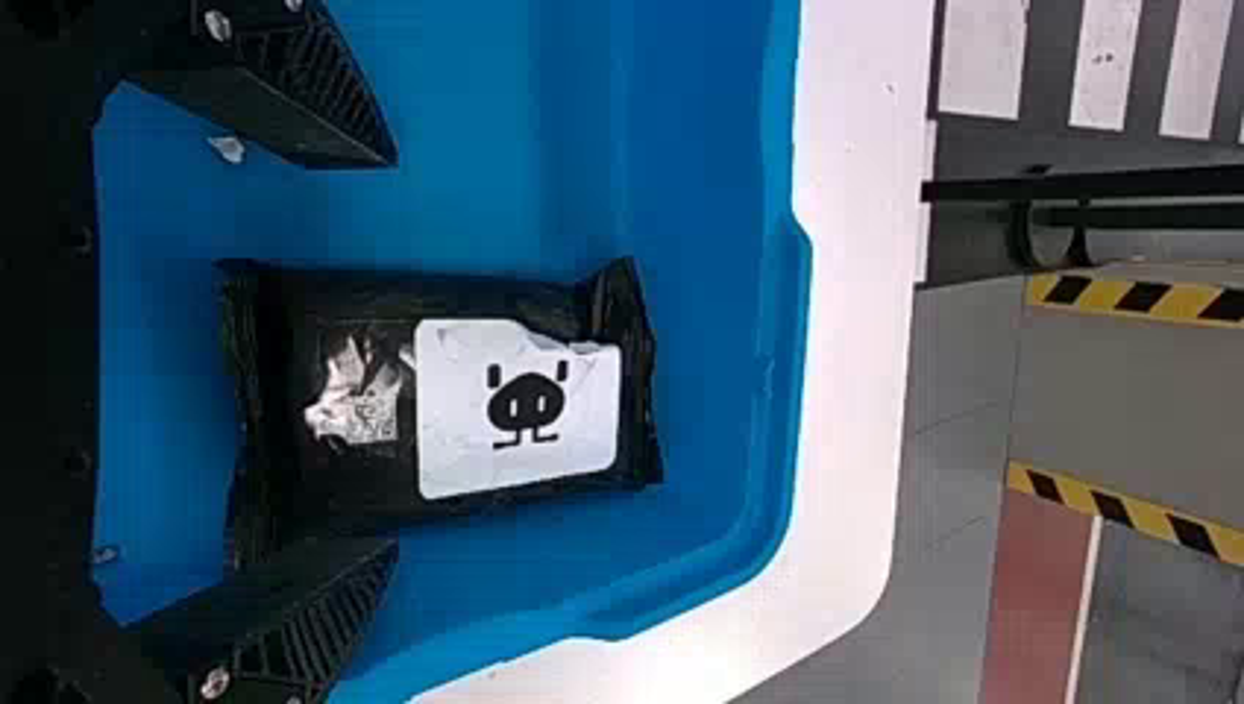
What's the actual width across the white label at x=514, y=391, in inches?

2.6in

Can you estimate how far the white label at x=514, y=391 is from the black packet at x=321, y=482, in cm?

5.9cm

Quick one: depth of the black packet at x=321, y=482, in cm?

17.5cm

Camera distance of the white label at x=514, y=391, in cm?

19.6cm

